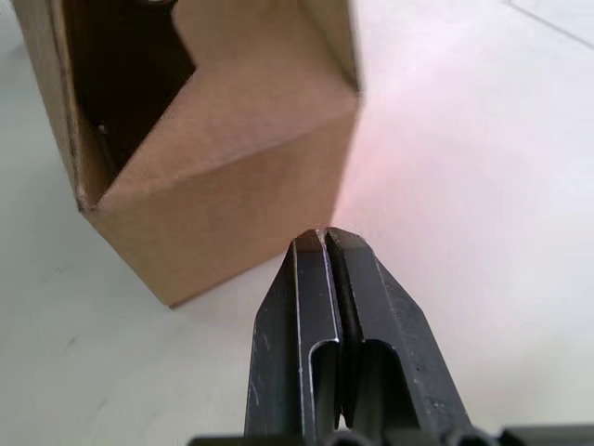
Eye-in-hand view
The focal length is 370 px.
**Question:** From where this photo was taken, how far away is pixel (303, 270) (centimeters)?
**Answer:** 7.2 cm

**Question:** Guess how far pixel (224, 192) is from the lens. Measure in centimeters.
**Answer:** 9.3 cm

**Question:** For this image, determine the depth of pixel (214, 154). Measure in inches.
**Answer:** 3.3 in

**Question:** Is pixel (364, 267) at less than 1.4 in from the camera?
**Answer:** no

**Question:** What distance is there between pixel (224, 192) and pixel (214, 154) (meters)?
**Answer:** 0.012 m

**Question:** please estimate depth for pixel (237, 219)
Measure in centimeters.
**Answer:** 10.3 cm

